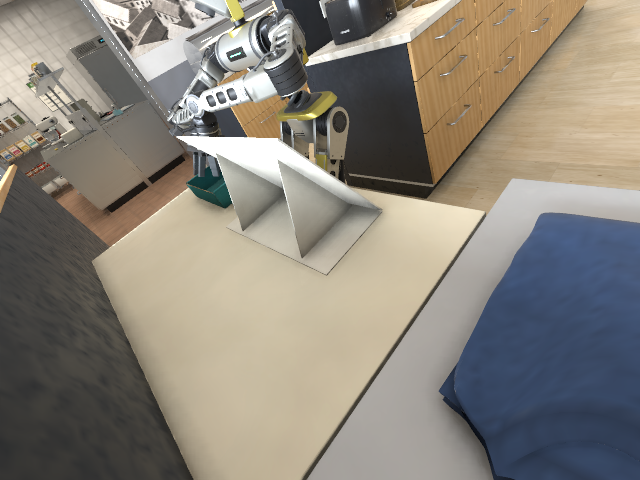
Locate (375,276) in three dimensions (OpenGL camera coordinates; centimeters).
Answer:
(9.7, -6.4, -53.2)

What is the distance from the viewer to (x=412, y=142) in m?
1.633

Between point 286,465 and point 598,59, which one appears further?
point 598,59

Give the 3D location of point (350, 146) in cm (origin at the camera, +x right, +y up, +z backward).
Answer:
(20.0, 61.2, -198.9)

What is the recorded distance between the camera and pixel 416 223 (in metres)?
0.586

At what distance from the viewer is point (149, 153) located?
169.61 inches

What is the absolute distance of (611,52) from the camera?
2.218 metres

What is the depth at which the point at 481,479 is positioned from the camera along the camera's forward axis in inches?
11.75

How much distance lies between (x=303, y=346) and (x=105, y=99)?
26.969ft

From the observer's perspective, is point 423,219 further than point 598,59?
No

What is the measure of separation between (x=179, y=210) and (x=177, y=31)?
2.897 metres

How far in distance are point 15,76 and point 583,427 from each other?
8.892 meters

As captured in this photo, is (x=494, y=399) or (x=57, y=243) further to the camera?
(x=57, y=243)

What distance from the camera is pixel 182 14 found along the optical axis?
301.9 centimetres

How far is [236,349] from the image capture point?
53.7cm

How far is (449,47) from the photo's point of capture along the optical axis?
58.39 inches

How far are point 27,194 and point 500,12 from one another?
8.227 feet

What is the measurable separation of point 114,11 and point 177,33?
528 mm

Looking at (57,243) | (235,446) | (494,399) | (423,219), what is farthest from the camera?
(57,243)

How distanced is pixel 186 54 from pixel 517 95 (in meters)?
2.927

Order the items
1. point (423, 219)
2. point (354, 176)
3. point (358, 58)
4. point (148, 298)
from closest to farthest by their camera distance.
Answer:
point (423, 219)
point (148, 298)
point (358, 58)
point (354, 176)

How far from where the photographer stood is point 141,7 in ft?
9.167

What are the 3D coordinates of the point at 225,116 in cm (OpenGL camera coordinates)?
(-96.4, 126.0, -310.1)
